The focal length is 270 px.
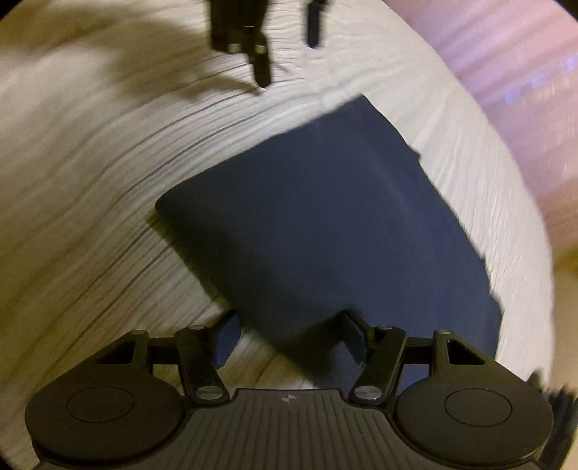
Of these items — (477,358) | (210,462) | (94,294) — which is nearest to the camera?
(210,462)

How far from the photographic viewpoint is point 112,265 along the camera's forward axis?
114 millimetres

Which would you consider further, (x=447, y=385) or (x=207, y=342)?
(x=207, y=342)

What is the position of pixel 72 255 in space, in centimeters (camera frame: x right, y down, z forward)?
(-10.8, 0.3, 10.4)

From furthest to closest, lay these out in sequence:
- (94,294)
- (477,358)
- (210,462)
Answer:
(94,294), (477,358), (210,462)

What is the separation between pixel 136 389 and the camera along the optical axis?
0.171 ft

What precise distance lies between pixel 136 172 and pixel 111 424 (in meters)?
0.128

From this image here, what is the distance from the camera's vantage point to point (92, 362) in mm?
58

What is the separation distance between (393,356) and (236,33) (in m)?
0.179

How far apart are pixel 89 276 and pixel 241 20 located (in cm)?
16.5

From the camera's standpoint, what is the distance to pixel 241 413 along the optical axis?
5.0cm

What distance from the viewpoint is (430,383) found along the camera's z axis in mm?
56

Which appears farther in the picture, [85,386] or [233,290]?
[233,290]

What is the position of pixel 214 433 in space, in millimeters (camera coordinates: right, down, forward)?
(-14, 37, 43)

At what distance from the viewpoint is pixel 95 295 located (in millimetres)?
106

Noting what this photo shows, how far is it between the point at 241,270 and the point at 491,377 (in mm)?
122

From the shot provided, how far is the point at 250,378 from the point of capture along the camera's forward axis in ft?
0.432

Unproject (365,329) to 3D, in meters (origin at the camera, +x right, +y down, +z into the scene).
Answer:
(0.031, 0.032, 0.101)

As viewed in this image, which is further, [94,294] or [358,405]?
[94,294]

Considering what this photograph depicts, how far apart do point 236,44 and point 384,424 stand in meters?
0.190

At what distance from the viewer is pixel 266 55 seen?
145 millimetres

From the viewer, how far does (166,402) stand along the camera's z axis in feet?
0.164

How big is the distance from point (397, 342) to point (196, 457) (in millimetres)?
71
